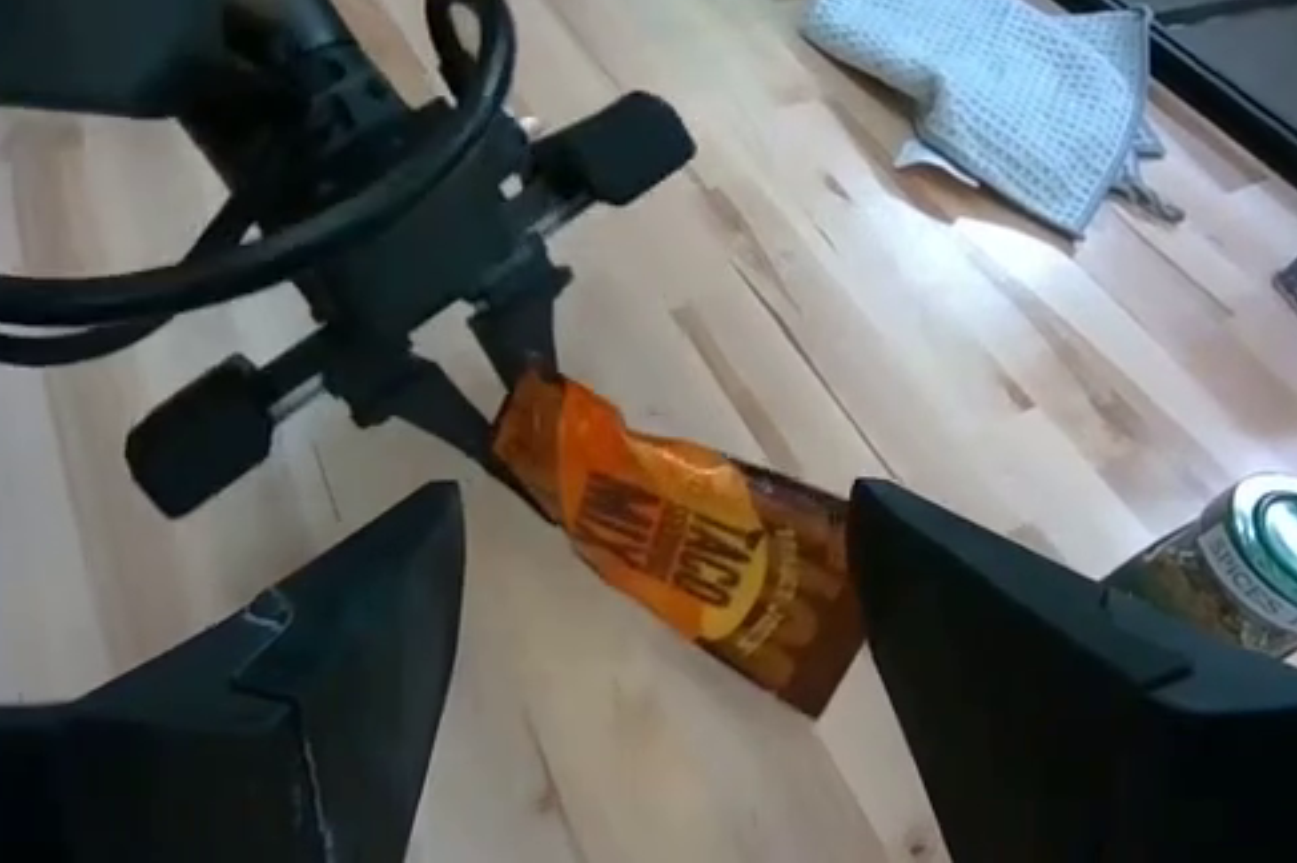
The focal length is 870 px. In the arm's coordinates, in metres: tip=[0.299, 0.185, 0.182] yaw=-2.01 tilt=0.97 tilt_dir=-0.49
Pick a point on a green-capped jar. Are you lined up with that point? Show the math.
Green-capped jar: pixel (1271, 571)
Spot straight below the gripper: (584, 797)
Error right in the image ≈ 0.176 m
Error up in the image ≈ 0.041 m
Image right, in the arm's axes = (cos(yaw), sin(yaw)) = (cos(-2.01), sin(-2.01)) = (-0.425, -0.905)
Image up, in the arm's axes = (-sin(yaw), cos(yaw)) = (0.905, -0.425)
Move = error right * image right + error up * image up = 0.176 * (-0.425, -0.905) + 0.041 * (0.905, -0.425) = (-0.038, -0.177) m
Goal = tip + move = (0.299, 0.185) + (-0.038, -0.177) = (0.261, 0.008) m
Distance to move = sqrt((-0.038)^2 + (-0.177)^2) = 0.181 m
Lined up (within 0.02 m)? 0.181 >= 0.02, so no
